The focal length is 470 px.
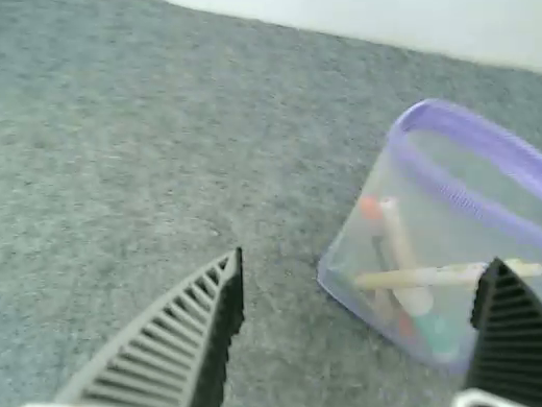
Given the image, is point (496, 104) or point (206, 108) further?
point (496, 104)

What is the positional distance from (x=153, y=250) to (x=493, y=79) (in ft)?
1.37

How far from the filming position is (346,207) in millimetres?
422

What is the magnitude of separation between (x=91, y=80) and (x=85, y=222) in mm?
143

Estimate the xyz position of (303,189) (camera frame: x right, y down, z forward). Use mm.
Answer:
(30, -13, 423)

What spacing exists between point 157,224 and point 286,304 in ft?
0.40

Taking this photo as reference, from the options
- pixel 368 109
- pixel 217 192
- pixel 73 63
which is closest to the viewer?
pixel 217 192

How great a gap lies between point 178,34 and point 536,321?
17.76 inches

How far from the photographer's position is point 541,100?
527mm

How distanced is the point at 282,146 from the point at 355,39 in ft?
0.58

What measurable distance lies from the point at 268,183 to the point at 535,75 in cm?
36.2

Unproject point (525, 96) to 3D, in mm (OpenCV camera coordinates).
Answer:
(289, -121, 526)

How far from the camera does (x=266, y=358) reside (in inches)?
13.91

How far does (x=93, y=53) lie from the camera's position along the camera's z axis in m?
0.45

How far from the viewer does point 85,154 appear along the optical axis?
1.315 feet

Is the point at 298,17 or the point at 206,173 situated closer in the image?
the point at 206,173

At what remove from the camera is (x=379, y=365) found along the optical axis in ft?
1.20

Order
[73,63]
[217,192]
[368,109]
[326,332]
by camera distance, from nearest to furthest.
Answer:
[326,332] < [217,192] < [73,63] < [368,109]

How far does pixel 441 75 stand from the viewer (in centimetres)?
51.8

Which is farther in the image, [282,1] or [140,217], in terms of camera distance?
[282,1]

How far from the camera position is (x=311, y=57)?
1.628 feet

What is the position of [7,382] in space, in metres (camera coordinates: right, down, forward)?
(-0.173, 0.117, 0.318)

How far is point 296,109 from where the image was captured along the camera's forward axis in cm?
46.2
